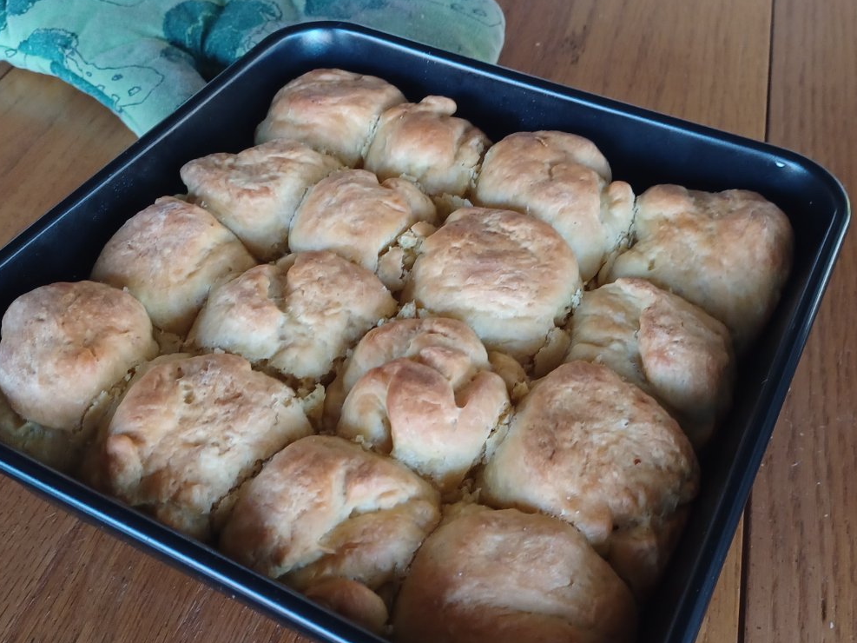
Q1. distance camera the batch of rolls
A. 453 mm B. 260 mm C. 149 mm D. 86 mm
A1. A

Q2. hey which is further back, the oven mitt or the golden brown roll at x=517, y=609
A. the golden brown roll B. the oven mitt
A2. B

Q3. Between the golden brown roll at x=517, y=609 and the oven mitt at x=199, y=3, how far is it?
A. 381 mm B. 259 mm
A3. A

